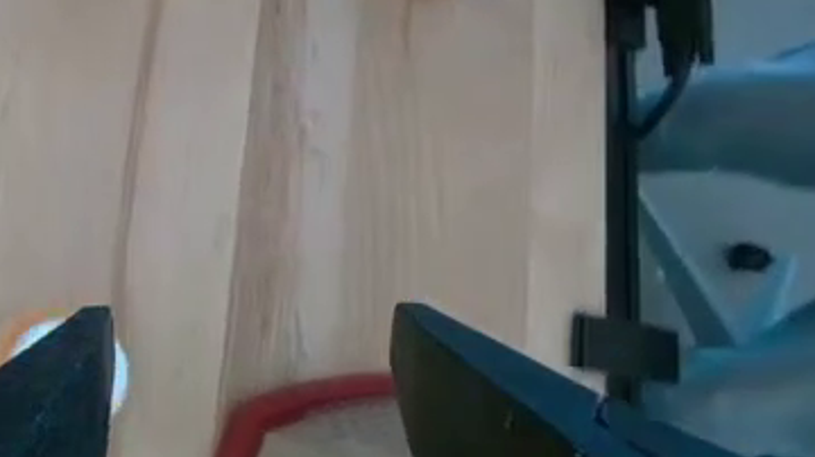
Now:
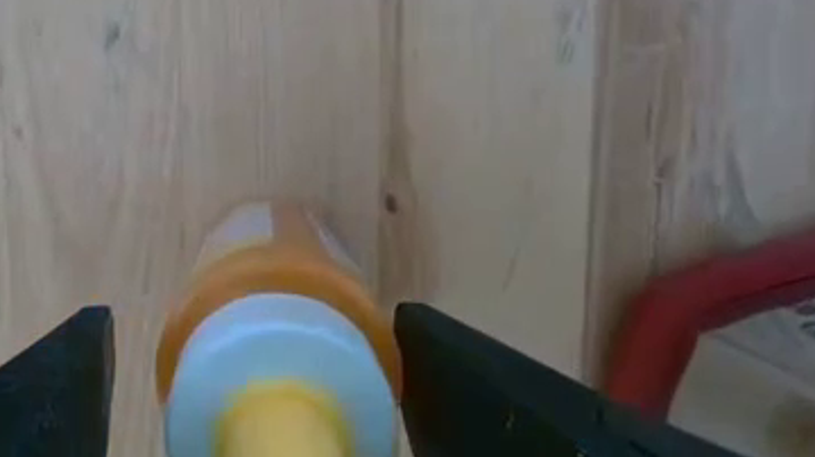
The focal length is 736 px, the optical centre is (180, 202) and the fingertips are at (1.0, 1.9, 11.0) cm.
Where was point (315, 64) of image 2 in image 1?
[76, 232]
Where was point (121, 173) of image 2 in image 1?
out of view
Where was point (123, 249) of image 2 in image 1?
out of view
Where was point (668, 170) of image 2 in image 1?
[266, 327]
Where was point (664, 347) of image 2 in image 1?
[254, 437]
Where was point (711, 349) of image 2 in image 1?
[274, 444]
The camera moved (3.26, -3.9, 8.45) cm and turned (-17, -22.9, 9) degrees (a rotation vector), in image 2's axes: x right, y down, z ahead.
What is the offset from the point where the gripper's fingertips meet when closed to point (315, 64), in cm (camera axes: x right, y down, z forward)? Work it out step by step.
In image 1: (76, 232)
Lens distortion: small
Corrected for the turn = (76, 232) rotated by (17, 22.9, -9) degrees = (366, -2)
Disparity in y = -2 − 64 = -66 px
Pixels from centre = -2 − 202 = -204 px
Depth = (focal length × move down − pixels from centre × move ahead) ÷ disparity = (736 × (-3.9) − (-204) × 8.45) ÷ (-66) = (-2870.4 − (-1723.8)) ÷ (-66) = -1146.6 ÷ (-66) = 17.4 cm
Right of the camera = (x − centre x) × depth ÷ focal length = (315 − 180) × 17.4 ÷ 736 = 3.2 cm
Down from the camera = (y − centre y) × depth ÷ focal length = (64 − 202) × 17.4 ÷ 736 = -3.3 cm
From the fingertips = (right, down, depth) − fingertips = (3.2, -3.3, 17.4) − (1.0, 1.9, 11.0) = (2.2, -5.2, 6.4) cm
Between the fingers? no
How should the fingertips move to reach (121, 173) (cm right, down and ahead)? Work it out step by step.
In image 1: out of view, so can't triangulate
Depth by eye ≈ 17.6 cm
Right of the camera = (x − centre x) × depth ÷ focal length = (121 − 180) × 17.6 ÷ 736 = -1.4 cm
Down from the camera = (y − centre y) × depth ÷ focal length = (173 − 202) × 17.6 ÷ 736 = -0.7 cm
From the fingertips = (right, down, depth) − fingertips = (-1.4, -0.7, 17.6) − (1.0, 1.9, 11.0) = (-2.4, -2.6, 6.6) cm
Between the fingers? no
